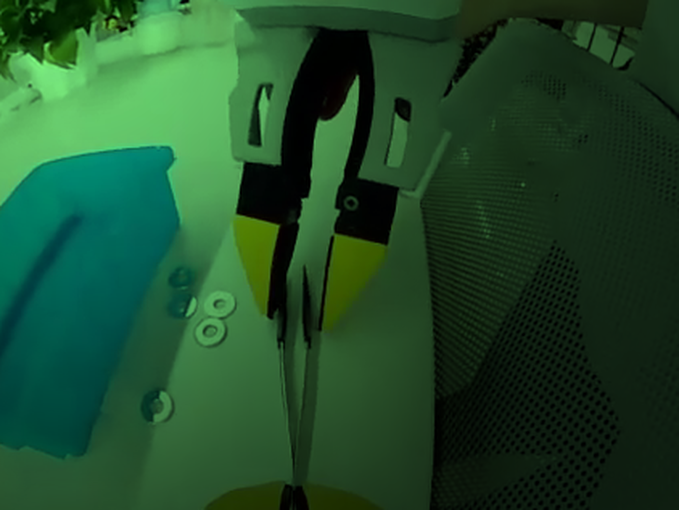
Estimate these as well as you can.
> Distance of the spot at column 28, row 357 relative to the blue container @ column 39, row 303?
1.5 inches.
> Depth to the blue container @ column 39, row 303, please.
5.8 inches.
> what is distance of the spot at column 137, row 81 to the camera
17.0 inches.
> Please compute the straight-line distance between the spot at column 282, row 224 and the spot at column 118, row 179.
5.1 inches.
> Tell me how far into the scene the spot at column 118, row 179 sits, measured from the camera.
7.1 inches.
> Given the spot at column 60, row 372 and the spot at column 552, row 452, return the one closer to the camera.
The spot at column 60, row 372.
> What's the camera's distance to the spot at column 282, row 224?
5.4 inches.
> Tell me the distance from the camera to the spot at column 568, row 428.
4.4 inches.
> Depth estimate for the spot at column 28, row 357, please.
4.9 inches.
